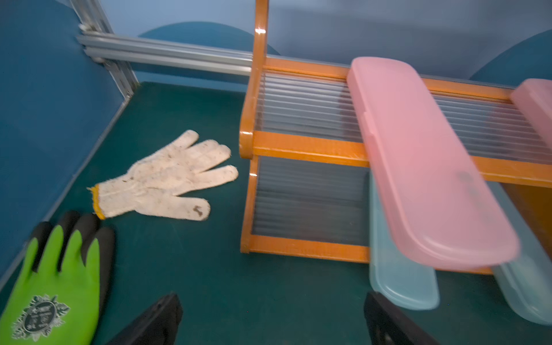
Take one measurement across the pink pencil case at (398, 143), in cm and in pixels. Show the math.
Physical size ≈ 19.5 cm
Endpoints: (351, 65), (473, 267)
Size in pixels = √((473 − 351)² + (267 − 65)²) = 236 px
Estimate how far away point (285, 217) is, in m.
0.29
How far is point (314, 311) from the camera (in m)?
0.24
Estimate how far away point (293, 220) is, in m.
0.29
